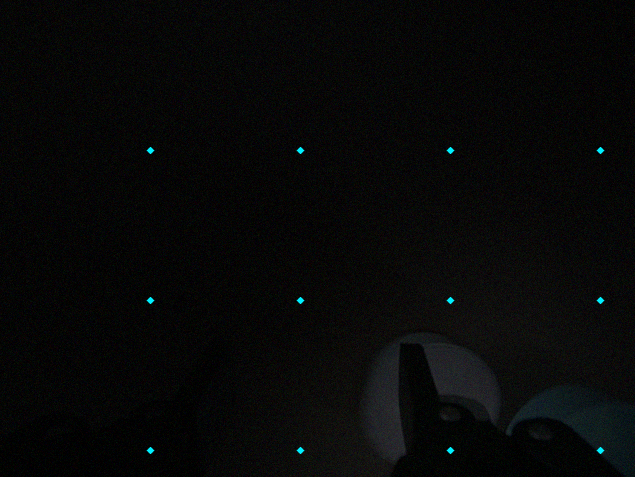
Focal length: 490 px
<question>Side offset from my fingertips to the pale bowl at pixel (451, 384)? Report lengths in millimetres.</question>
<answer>112 millimetres to the right.</answer>
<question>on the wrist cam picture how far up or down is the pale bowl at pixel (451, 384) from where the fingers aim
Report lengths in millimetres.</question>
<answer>164 millimetres down.</answer>
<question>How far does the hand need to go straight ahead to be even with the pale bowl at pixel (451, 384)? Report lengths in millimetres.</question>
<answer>Approximately 300 millimetres.</answer>
